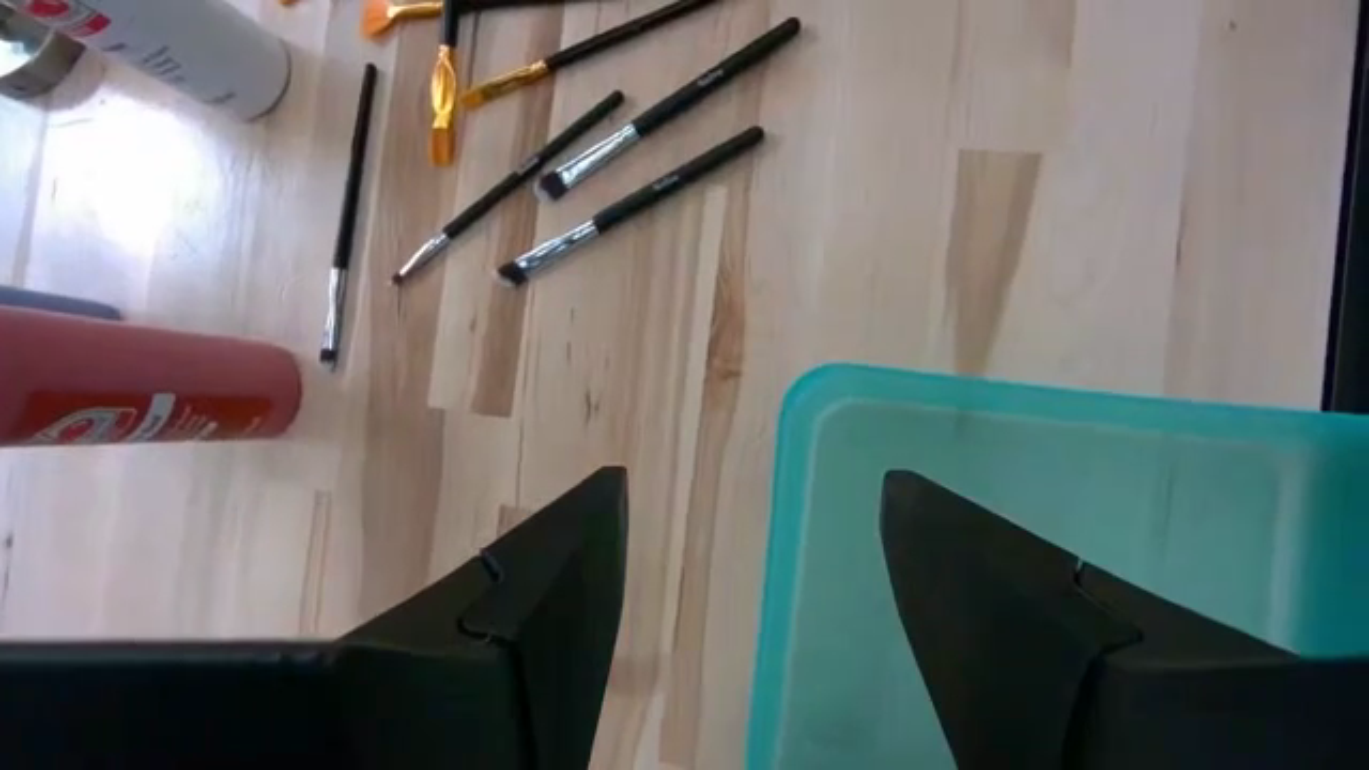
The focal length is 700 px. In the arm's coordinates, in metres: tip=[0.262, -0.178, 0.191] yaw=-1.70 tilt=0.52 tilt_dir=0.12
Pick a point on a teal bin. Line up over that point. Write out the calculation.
Teal bin: at (1205, 495)
Where the gripper would land: (778, 503)
Gap right in the image ≈ 0.159 m
Gap up in the image ≈ 0.003 m
Image right, in the arm's axes = (cos(yaw), sin(yaw)) = (cos(-1.70), sin(-1.70)) = (-0.129, -0.992)
Image up, in the arm's axes = (-sin(yaw), cos(yaw)) = (0.992, -0.129)
Move = gap right * image right + gap up * image up = 0.159 * (-0.129, -0.992) + 0.003 * (0.992, -0.129) = (-0.018, -0.158) m
Target = tip + move = (0.262, -0.178) + (-0.018, -0.158) = (0.244, -0.336) m
Distance to move = sqrt((-0.018)^2 + (-0.158)^2) = 0.159 m
Lined up before the move (within 0.02 m)? 0.159 >= 0.02, so no
